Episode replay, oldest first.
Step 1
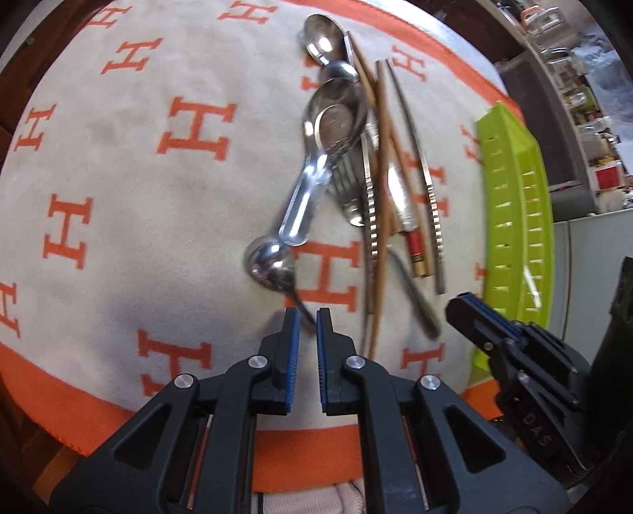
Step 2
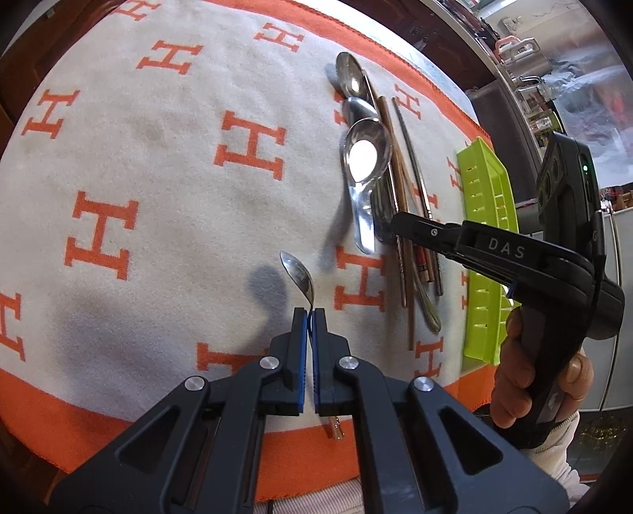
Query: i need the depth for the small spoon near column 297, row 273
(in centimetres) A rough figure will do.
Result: 13 centimeters.
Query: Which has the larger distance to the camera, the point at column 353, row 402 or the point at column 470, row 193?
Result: The point at column 470, row 193.
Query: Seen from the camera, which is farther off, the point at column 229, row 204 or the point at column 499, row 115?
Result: The point at column 499, row 115.
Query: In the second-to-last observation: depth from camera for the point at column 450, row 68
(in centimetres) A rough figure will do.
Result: 22 centimeters.
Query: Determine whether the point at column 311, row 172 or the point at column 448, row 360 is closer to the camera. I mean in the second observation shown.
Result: The point at column 311, row 172.
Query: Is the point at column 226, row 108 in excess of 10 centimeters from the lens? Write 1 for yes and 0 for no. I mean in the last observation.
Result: 1
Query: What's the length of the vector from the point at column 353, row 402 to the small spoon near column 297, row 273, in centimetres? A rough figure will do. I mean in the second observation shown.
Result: 7 centimeters.
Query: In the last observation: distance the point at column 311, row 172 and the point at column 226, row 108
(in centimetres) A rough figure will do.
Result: 8 centimeters.
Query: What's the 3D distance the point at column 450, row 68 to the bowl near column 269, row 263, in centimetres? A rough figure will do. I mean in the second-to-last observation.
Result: 34 centimeters.
